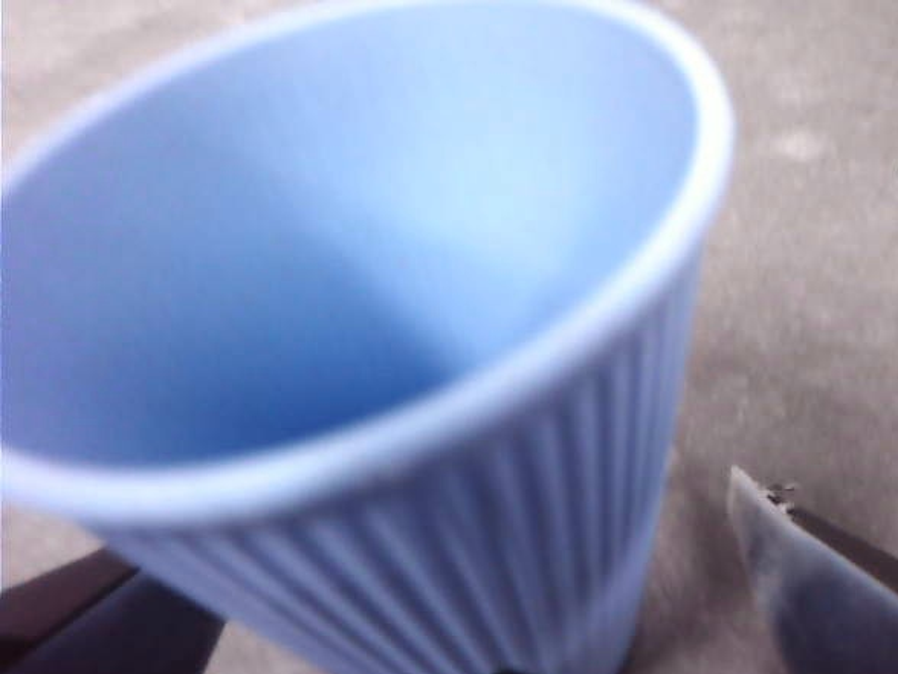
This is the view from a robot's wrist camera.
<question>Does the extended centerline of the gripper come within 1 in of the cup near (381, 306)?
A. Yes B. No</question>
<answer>B.</answer>
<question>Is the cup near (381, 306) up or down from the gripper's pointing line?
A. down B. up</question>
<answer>B.</answer>
